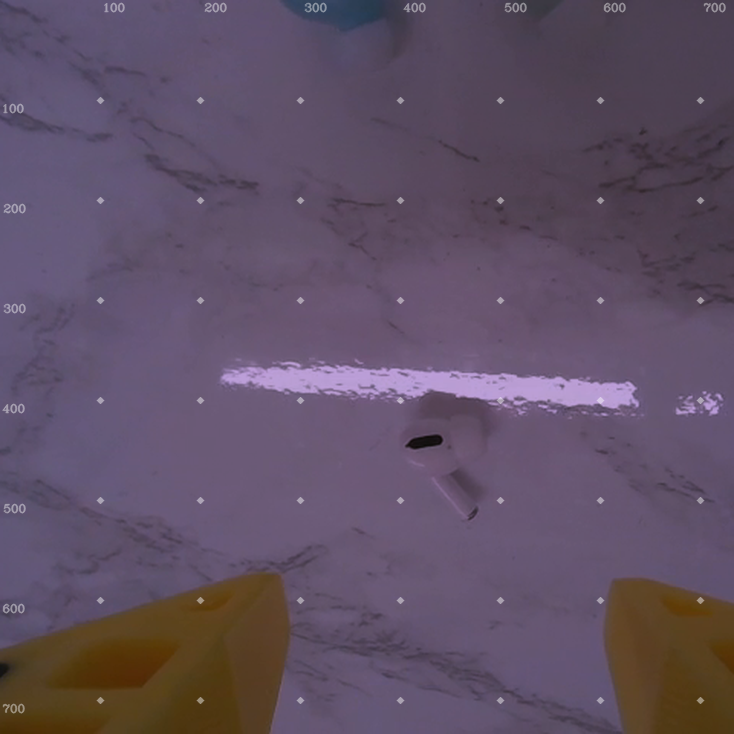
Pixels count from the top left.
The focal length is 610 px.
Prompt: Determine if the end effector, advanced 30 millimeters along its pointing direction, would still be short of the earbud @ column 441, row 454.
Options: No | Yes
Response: Yes

